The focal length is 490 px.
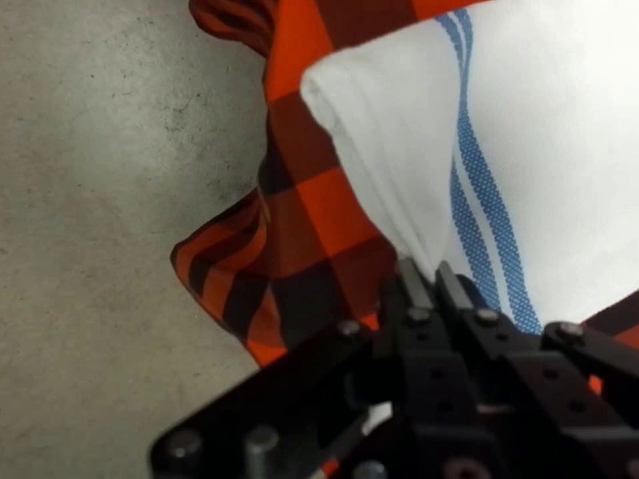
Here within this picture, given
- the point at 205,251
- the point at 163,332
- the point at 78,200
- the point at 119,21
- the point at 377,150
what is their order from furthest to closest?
the point at 163,332 → the point at 78,200 → the point at 119,21 → the point at 205,251 → the point at 377,150

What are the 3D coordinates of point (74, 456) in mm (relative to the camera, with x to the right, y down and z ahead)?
(-539, 478, 1090)

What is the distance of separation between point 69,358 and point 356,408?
41.76 inches

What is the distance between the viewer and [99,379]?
1045 millimetres

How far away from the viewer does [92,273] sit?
980 millimetres

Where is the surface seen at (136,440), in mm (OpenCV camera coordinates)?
(-408, 449, 1101)

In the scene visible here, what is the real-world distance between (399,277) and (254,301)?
0.151 metres

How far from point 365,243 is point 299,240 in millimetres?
33

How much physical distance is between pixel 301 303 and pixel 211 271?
131mm

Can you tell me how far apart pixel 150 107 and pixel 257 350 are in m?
0.746

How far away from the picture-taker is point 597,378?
4.36 inches

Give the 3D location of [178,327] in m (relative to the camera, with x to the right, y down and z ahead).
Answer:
(-0.298, 0.186, 1.037)

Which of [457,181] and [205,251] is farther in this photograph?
[205,251]

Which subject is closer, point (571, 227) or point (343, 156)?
point (343, 156)

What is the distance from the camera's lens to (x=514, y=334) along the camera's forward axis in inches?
4.79

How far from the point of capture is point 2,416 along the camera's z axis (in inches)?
40.88

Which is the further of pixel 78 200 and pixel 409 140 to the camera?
pixel 78 200

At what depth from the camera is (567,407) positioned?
0.089 m

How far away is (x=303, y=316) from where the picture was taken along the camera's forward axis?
253mm

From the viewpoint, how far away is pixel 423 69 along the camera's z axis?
158mm

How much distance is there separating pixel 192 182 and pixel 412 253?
2.792 ft

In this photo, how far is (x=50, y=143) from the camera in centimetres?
90.1

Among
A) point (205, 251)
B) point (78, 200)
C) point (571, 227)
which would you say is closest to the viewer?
point (571, 227)
